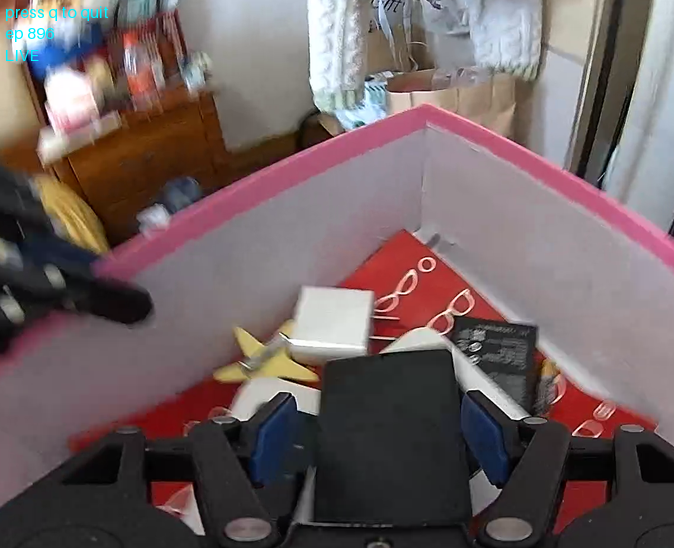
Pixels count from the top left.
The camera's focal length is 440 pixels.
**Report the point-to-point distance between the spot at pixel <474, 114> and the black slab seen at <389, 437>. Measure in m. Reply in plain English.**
The 3D distance between the spot at pixel <474, 114> and the black slab seen at <389, 437> comes to 0.971 m.

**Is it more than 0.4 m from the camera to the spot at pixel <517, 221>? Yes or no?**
no

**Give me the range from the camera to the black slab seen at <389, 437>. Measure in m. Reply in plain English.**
Looking through the camera, the black slab seen at <389, 437> is about 0.173 m away.

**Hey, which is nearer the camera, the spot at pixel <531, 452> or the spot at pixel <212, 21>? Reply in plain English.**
Looking at the spot at pixel <531, 452> and the spot at pixel <212, 21>, the camera sits closer to the spot at pixel <531, 452>.

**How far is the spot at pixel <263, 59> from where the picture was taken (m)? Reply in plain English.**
The camera is separated from the spot at pixel <263, 59> by 1.360 m.

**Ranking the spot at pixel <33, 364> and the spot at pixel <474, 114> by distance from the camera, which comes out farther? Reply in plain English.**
Of the spot at pixel <33, 364> and the spot at pixel <474, 114>, the one with the larger depth is the spot at pixel <474, 114>.

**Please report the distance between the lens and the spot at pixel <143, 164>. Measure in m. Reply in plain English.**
From the look of it, the spot at pixel <143, 164> is 1.011 m from the camera.

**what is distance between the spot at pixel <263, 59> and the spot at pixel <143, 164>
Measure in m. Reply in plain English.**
Between the spot at pixel <263, 59> and the spot at pixel <143, 164>, the distance is 0.612 m.

